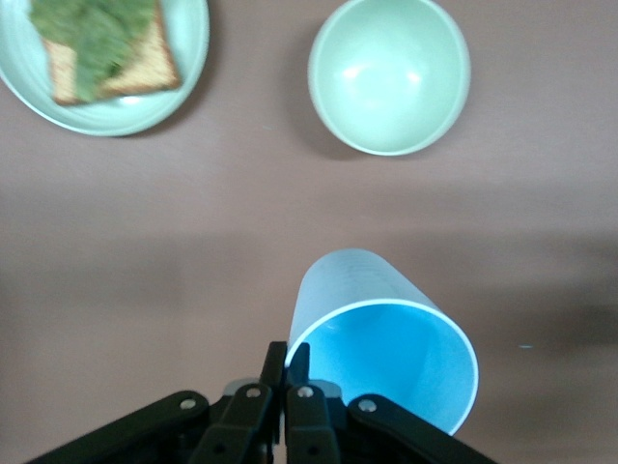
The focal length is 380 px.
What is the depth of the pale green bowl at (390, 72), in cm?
33.0
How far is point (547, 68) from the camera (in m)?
0.38
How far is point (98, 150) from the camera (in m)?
0.37
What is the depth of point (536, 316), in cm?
42.5
